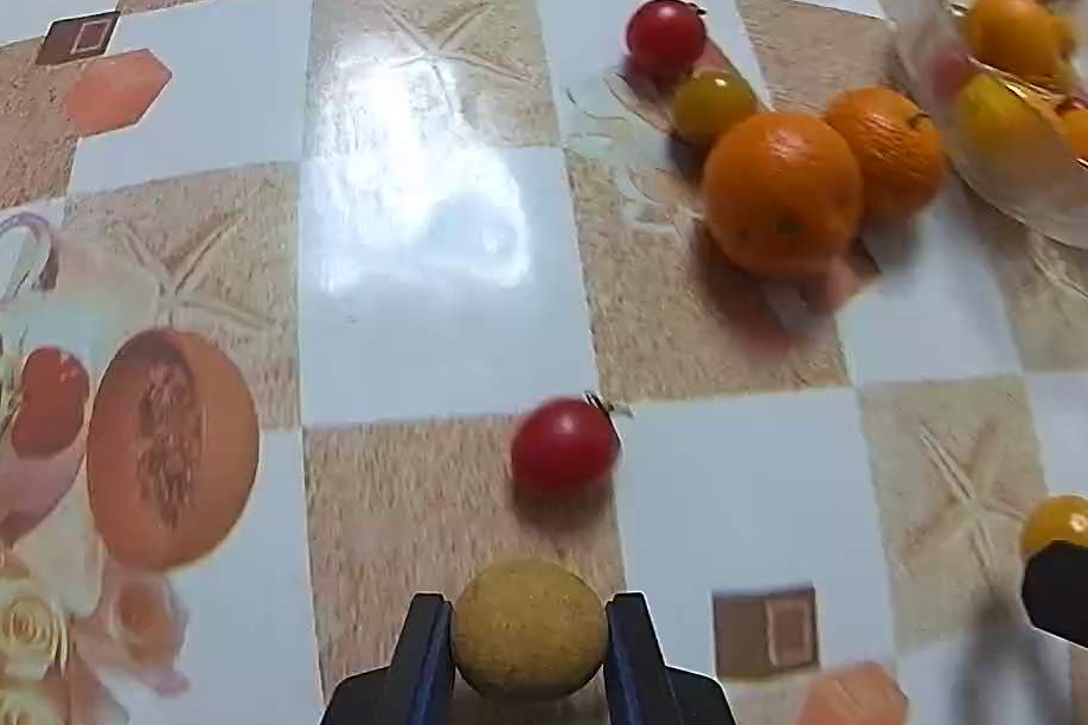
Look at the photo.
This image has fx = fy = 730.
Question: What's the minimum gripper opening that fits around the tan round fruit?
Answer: 0.9 inches.

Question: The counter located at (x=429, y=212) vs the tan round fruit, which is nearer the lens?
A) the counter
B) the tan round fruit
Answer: B

